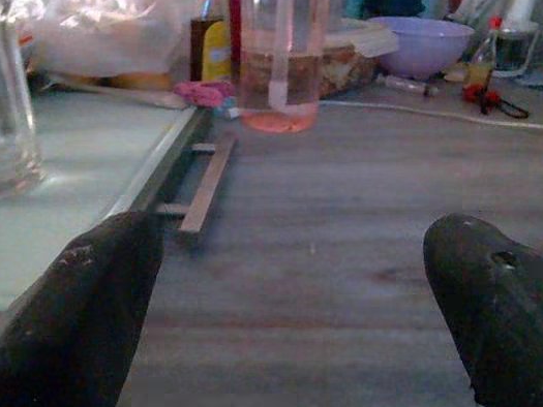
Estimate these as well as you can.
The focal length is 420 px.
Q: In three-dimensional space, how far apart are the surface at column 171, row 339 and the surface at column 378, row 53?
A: That's roughly 37.7 cm.
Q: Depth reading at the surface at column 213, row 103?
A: About 36.6 cm from the camera.
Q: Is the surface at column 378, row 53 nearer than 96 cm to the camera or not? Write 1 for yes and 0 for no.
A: 1
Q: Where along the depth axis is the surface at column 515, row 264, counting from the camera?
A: That's 7.1 cm.
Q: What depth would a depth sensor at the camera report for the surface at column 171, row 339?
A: Around 17.8 cm.
